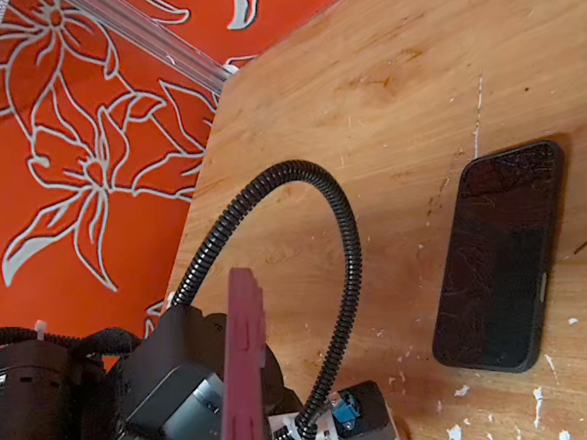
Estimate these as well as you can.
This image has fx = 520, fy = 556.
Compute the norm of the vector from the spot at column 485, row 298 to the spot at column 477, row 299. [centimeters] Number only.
0.5
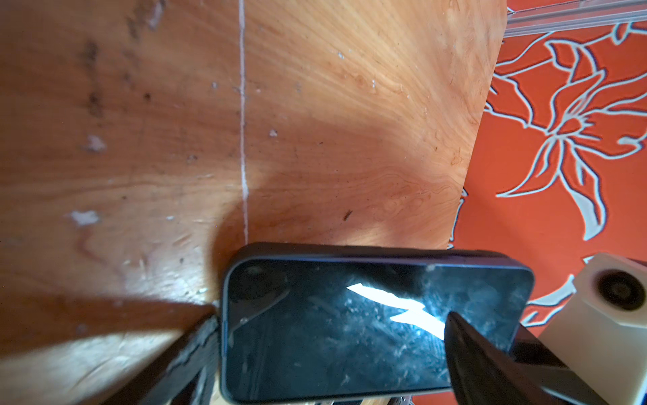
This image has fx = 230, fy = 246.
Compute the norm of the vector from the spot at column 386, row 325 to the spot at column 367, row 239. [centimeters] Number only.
9.3
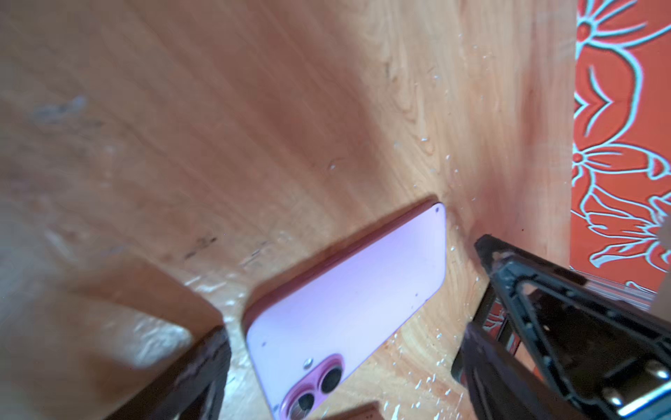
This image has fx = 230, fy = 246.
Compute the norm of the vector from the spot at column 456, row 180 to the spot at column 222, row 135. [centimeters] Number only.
17.3
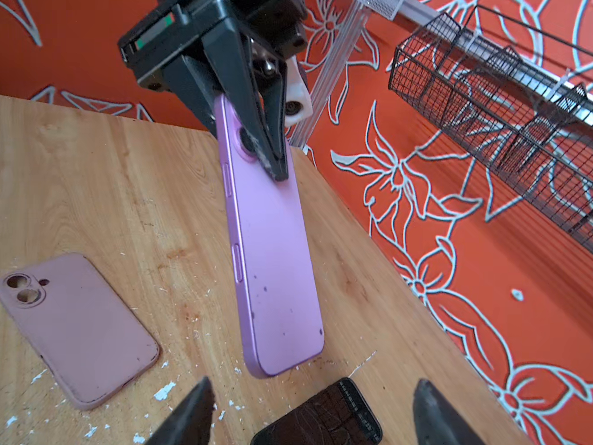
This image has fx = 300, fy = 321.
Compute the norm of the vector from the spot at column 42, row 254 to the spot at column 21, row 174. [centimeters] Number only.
12.7
